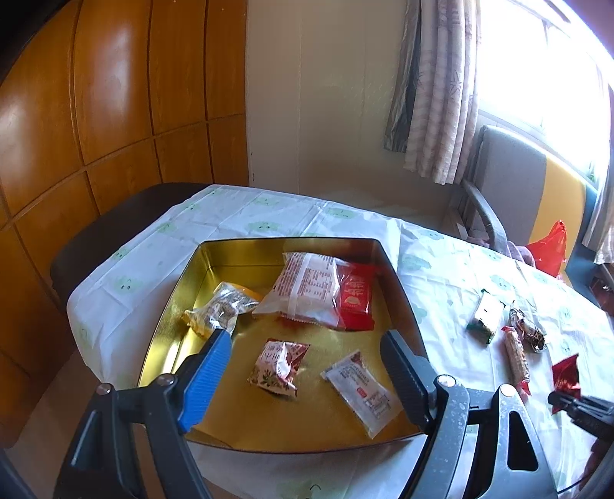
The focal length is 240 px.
Q: distance between the surface at (461, 194) and the surface at (481, 313)?
A: 113.1 cm
B: 53.1 cm
Answer: A
Could you check which is nearer to the camera, the surface at (406, 110) or the surface at (481, 313)?
A: the surface at (481, 313)
B: the surface at (406, 110)
Answer: A
How big is the depth gap between the surface at (188, 146) and the surface at (224, 326)?
A: 81.0 cm
B: 256.0 cm
C: 144.0 cm
Answer: A
Which is the more distant of the surface at (238, 317) and the surface at (461, 194)?
A: the surface at (238, 317)
B: the surface at (461, 194)
Answer: B
